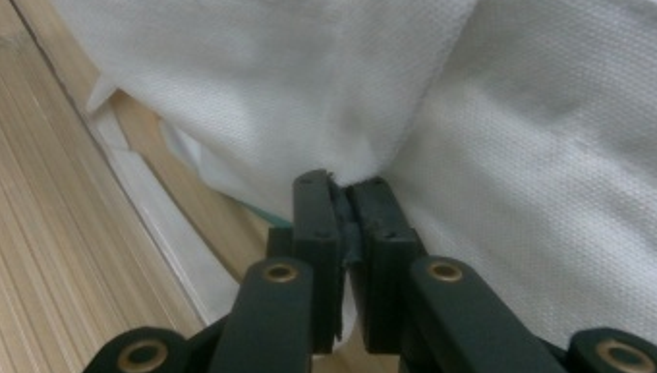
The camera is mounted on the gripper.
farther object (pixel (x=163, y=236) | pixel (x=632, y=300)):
pixel (x=163, y=236)
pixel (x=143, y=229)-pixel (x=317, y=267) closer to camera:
pixel (x=317, y=267)
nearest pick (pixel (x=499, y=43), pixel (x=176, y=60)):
pixel (x=499, y=43)
